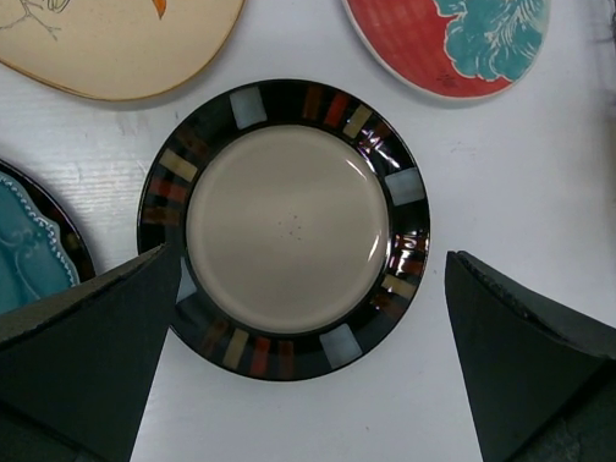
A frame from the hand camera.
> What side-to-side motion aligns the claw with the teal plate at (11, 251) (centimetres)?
left 19.2 centimetres
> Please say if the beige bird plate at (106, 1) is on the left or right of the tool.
left
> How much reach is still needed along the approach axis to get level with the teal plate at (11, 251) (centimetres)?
7.8 centimetres
